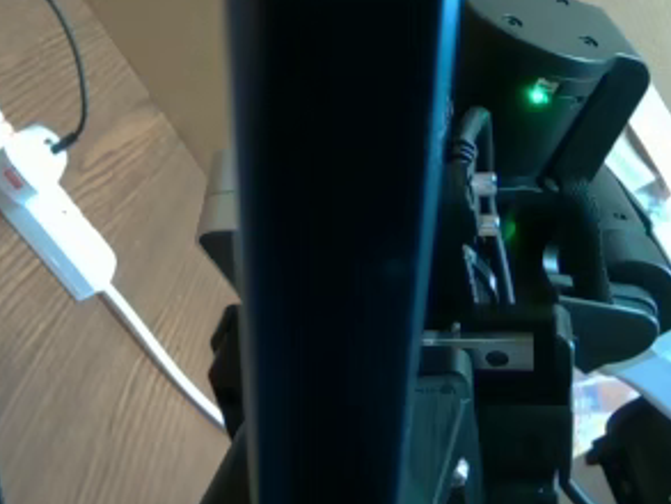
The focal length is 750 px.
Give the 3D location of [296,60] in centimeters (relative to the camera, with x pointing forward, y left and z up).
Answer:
(4.1, 0.2, 1.1)

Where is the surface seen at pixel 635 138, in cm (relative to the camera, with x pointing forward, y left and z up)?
(98.4, -40.0, 15.2)

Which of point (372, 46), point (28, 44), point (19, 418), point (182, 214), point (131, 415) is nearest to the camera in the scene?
point (372, 46)

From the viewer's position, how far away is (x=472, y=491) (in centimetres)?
20.1

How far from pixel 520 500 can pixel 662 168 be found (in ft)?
2.951

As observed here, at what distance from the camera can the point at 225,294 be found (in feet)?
2.976

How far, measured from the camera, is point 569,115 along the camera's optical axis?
24.7cm

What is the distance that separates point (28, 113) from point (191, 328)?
275 mm

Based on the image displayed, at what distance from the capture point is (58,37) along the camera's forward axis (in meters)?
0.818

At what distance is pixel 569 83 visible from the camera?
0.232m

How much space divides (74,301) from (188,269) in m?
0.220

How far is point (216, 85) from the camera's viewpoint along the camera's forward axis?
973mm

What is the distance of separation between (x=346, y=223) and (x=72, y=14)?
92.8cm

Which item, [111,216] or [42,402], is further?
[111,216]

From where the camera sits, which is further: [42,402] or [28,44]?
[28,44]

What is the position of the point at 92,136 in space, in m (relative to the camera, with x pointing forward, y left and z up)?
(0.794, 0.262, 0.125)

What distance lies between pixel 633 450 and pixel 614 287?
0.743ft

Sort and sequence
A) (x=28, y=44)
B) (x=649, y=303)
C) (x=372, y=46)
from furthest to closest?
(x=28, y=44) > (x=649, y=303) > (x=372, y=46)

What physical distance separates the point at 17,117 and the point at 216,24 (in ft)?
1.088

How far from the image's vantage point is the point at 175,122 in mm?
1000

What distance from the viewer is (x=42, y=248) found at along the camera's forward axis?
629mm

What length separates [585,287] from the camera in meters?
0.263

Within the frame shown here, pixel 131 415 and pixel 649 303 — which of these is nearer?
pixel 649 303
